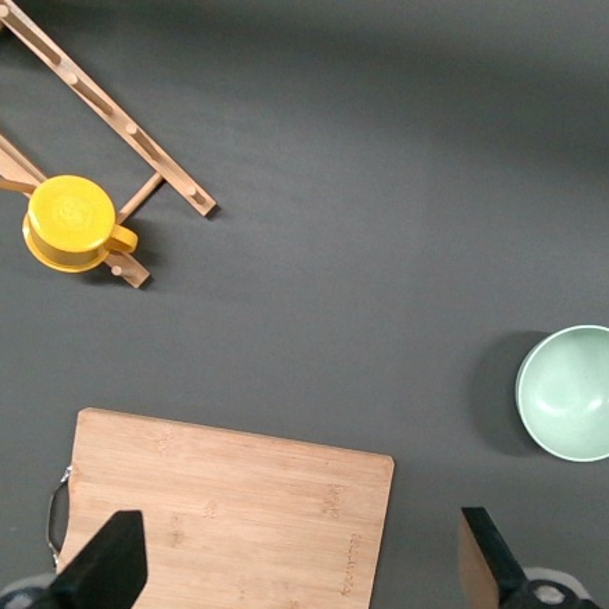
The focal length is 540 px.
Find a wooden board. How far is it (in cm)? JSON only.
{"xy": [264, 527], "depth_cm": 56.7}
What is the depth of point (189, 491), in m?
0.563
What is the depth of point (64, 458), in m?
0.570
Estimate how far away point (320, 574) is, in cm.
57.2
